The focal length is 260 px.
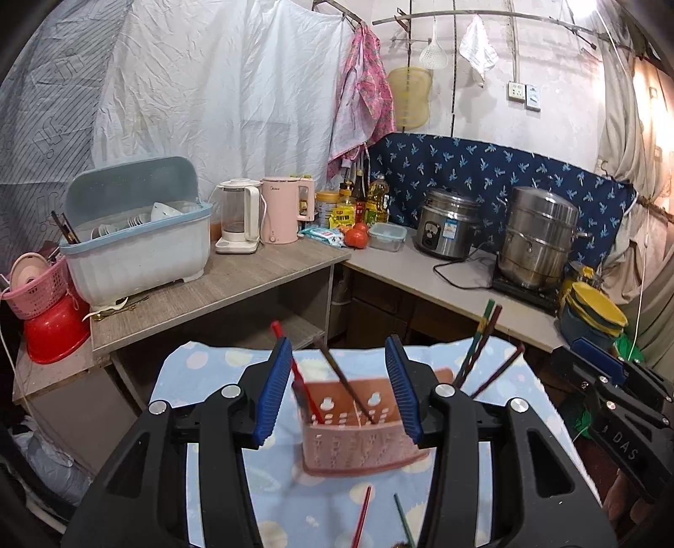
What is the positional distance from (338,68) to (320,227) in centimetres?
83.1

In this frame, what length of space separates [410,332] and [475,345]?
2.332ft

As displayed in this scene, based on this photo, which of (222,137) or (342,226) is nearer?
(222,137)

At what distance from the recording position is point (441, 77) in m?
1.023

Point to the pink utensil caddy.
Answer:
(362, 426)

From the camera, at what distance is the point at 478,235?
1146mm

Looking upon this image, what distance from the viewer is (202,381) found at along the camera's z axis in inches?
15.10

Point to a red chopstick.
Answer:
[298, 376]

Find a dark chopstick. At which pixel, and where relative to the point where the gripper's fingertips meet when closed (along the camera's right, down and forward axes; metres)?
[346, 386], offset (0.010, 0.088, 0.135)

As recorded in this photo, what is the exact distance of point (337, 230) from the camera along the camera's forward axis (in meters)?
1.069

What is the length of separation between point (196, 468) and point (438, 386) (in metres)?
0.376

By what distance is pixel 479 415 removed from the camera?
65mm

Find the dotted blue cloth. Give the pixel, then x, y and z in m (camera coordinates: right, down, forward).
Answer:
(202, 379), at (-0.238, 0.187, 0.386)

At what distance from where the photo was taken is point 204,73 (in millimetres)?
564

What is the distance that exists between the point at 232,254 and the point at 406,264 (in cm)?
60.0

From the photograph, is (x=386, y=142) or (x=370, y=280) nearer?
(x=370, y=280)

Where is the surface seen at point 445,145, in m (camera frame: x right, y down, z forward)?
(0.527, -0.623, 1.073)

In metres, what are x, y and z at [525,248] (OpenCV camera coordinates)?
(0.605, -0.080, 0.670)

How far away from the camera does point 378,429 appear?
220mm

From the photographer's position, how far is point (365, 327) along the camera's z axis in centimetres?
108.6

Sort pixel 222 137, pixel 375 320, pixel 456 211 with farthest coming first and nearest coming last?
pixel 375 320, pixel 456 211, pixel 222 137
